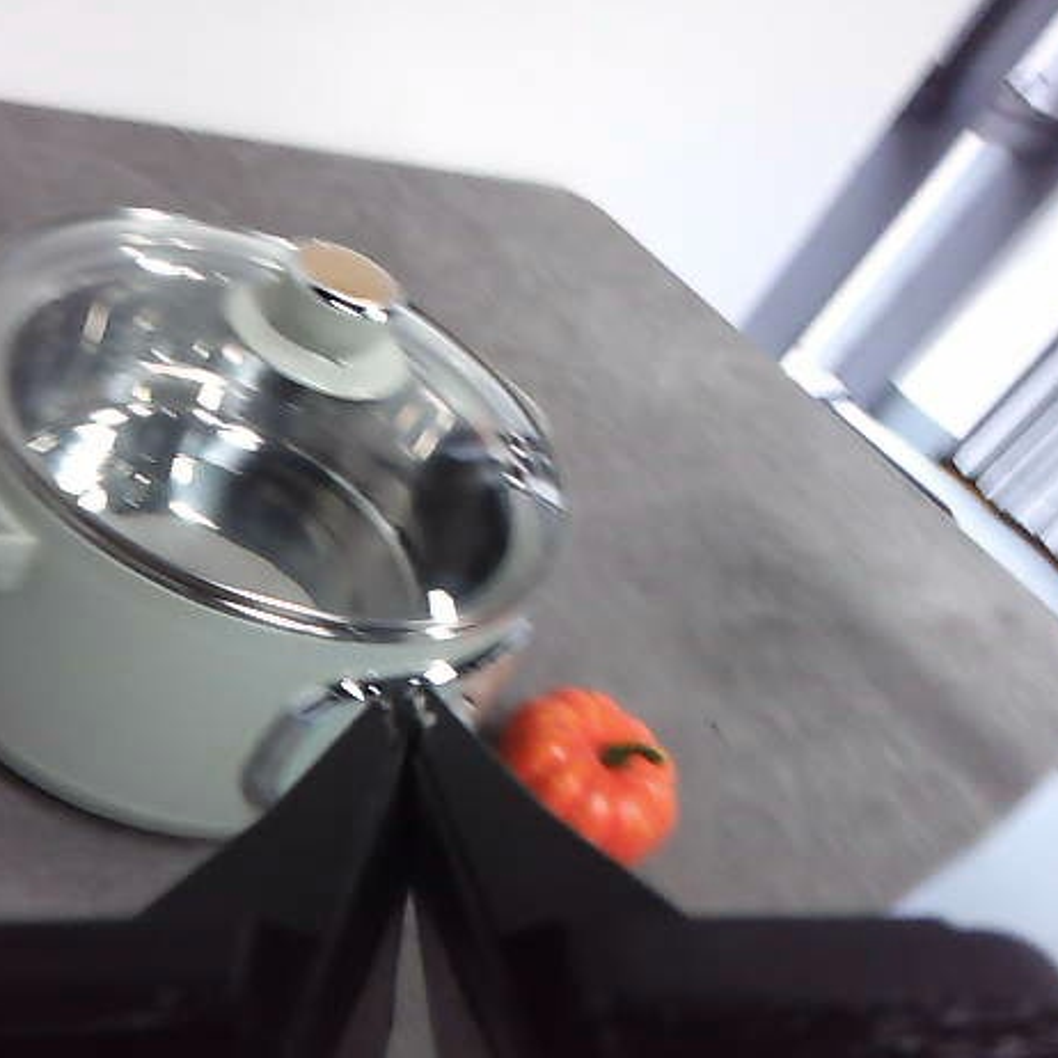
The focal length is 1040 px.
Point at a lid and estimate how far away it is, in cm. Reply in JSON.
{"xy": [223, 422], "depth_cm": 48.7}
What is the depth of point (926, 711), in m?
0.693
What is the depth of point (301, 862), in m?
0.087
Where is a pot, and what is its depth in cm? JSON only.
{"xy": [214, 502], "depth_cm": 51.3}
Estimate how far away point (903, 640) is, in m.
0.752
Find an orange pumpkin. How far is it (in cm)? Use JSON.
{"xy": [596, 766], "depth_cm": 45.4}
